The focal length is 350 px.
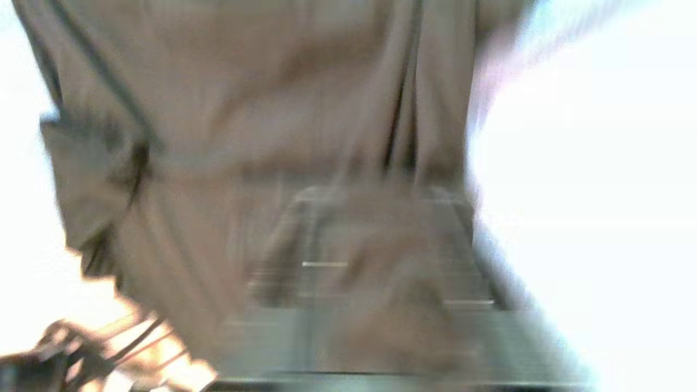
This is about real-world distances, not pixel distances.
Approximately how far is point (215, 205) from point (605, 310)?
0.811ft

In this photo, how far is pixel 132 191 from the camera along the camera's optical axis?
33.2 centimetres

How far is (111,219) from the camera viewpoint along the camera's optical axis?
358mm

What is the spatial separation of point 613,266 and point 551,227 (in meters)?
0.03

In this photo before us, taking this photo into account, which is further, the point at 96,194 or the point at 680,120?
the point at 96,194

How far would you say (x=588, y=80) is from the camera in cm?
14.3

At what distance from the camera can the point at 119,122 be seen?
31.6cm

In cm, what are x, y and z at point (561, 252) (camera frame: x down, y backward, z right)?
(2.5, -16.0, 9.7)

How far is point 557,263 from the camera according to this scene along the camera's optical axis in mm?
162

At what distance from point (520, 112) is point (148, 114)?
0.939 feet

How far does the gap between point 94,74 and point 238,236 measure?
0.712ft

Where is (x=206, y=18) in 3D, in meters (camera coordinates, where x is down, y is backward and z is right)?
(-0.119, -0.231, -0.096)

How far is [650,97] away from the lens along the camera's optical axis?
134 millimetres

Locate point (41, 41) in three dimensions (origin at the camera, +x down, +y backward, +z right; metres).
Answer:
(-0.155, -0.343, -0.306)

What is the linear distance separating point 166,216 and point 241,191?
0.360ft

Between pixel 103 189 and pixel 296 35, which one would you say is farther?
pixel 103 189

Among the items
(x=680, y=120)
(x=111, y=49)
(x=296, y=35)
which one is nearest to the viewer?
(x=680, y=120)

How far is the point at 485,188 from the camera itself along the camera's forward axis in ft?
0.56

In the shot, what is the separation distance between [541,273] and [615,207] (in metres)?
0.04

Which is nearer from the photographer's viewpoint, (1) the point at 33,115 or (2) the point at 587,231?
(2) the point at 587,231

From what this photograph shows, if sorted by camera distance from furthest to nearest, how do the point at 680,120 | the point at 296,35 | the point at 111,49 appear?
the point at 111,49 > the point at 296,35 > the point at 680,120

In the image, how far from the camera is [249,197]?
0.25 m

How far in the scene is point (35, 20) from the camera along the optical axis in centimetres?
33.6
